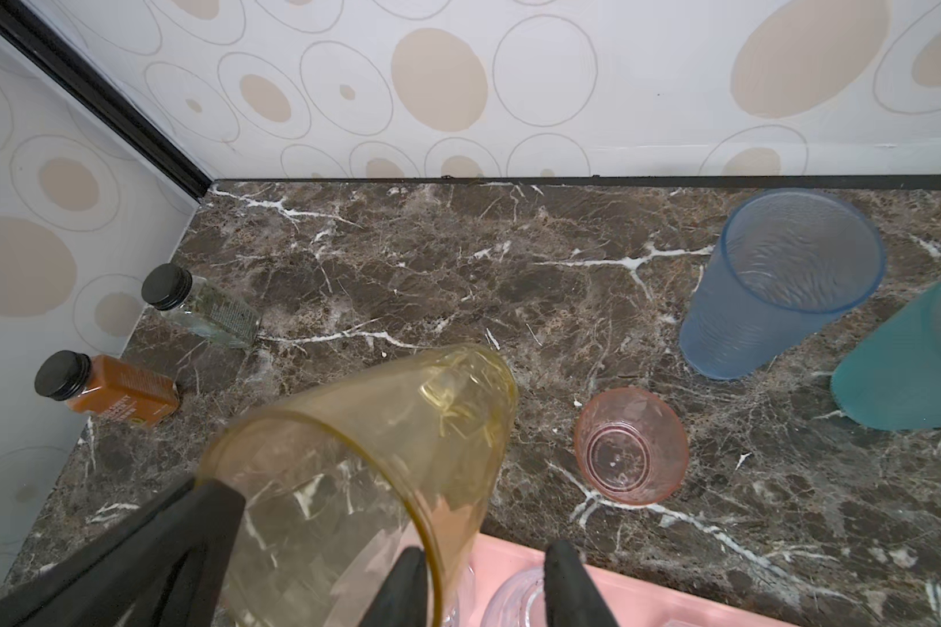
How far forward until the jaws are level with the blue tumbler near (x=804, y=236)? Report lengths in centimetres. 18.1cm.
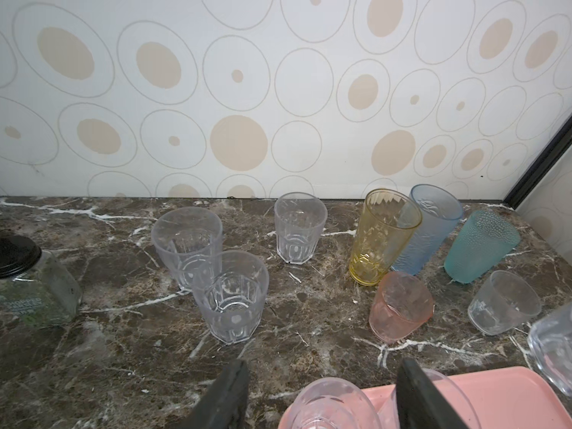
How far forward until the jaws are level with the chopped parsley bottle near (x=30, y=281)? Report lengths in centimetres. 15.4cm.
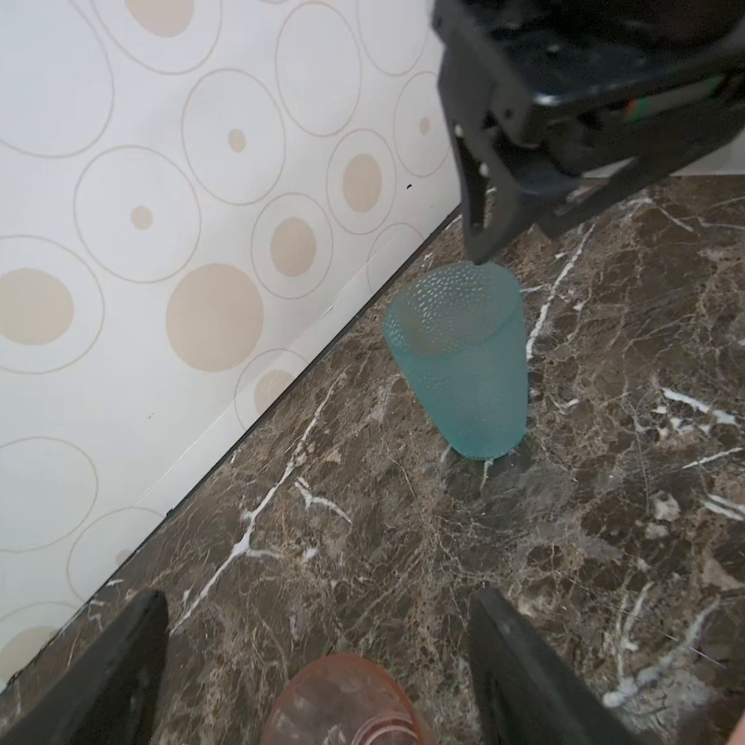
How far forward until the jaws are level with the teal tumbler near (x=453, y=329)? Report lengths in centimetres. 16.1cm.
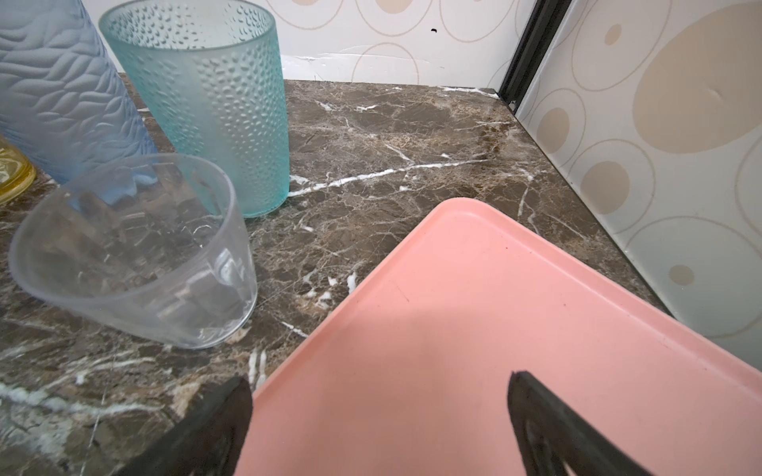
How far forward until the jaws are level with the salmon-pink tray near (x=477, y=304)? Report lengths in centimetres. 8.4cm.
